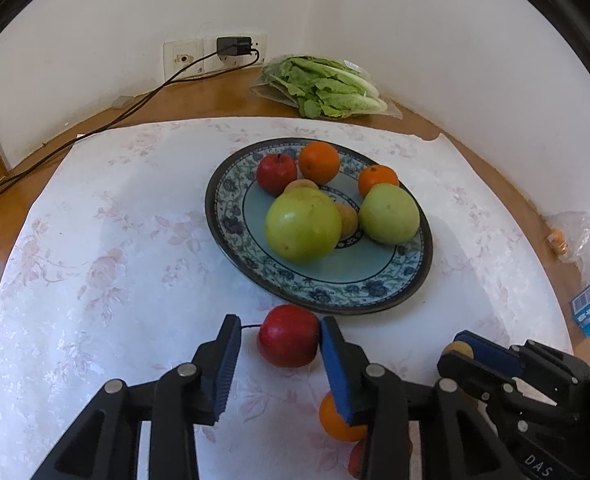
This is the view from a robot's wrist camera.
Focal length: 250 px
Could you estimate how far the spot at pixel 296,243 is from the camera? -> 13 cm.
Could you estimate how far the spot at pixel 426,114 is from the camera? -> 50 cm.
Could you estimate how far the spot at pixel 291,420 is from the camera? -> 10 cm.
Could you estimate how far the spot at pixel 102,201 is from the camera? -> 17 cm.
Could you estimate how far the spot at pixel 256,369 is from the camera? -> 12 cm.
